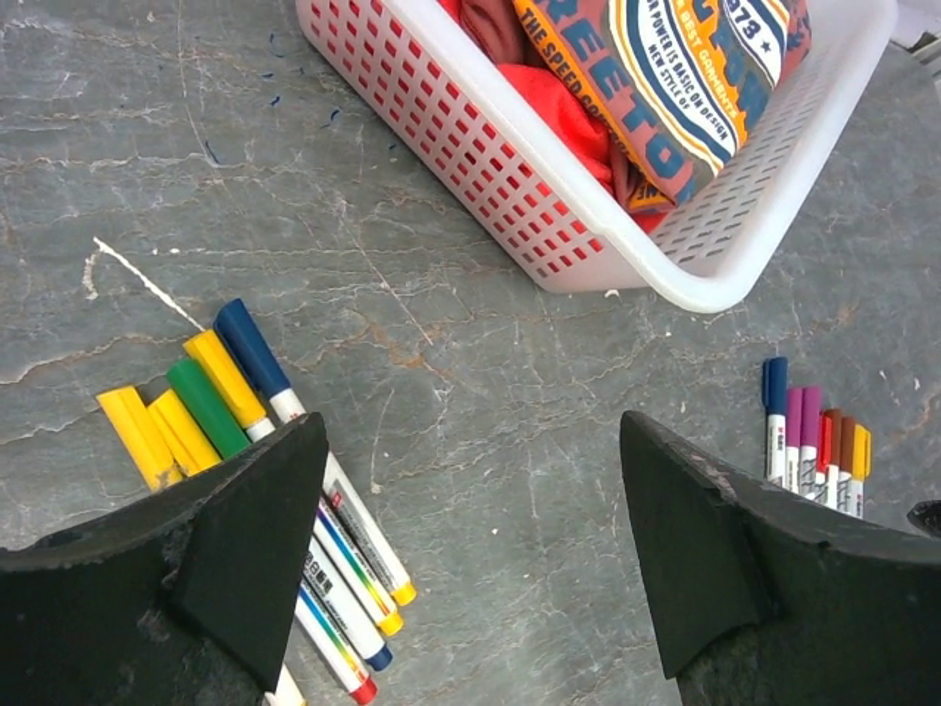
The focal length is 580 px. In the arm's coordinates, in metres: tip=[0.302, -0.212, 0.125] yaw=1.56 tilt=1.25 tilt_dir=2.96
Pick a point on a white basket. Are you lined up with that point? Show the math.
White basket: at (400, 52)
Spot straight below the gripper: (354, 473)
Error right in the image ≈ -0.013 m, ignoring height (the point only appears right of the landing spot because of the viewpoint)
Error up in the image ≈ 0.156 m
Image right, in the arm's axes = (cos(yaw), sin(yaw)) = (cos(1.56), sin(1.56)) = (0.011, 1.000)
Image up, in the arm's axes = (-sin(yaw), cos(yaw)) = (-1.000, 0.011)
Move = error right · image right + error up · image up = -0.013 · (0.011, 1.000) + 0.156 · (-1.000, 0.011) = (-0.156, -0.011) m
New position = tip + move = (0.302, -0.212) + (-0.156, -0.011) = (0.146, -0.223) m
Length of the move = √((-0.156)² + (-0.011)²) = 0.156 m
Lined up (within 0.02 m)? 0.156 ≥ 0.02, so no
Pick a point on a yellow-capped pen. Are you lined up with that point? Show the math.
Yellow-capped pen: at (122, 405)
Spot straight below the gripper: (354, 473)
Error right in the image ≈ -0.088 m
Error up in the image ≈ 0.018 m
Image right, in the arm's axes = (cos(yaw), sin(yaw)) = (cos(1.56), sin(1.56)) = (0.011, 1.000)
Image up, in the arm's axes = (-sin(yaw), cos(yaw)) = (-1.000, 0.011)
Move = error right · image right + error up · image up = -0.088 · (0.011, 1.000) + 0.018 · (-1.000, 0.011) = (-0.019, -0.088) m
New position = tip + move = (0.302, -0.212) + (-0.019, -0.088) = (0.283, -0.300) m
Length of the move = √((-0.019)² + (-0.088)²) = 0.090 m
Lined up (within 0.02 m)? 0.090 ≥ 0.02, so no
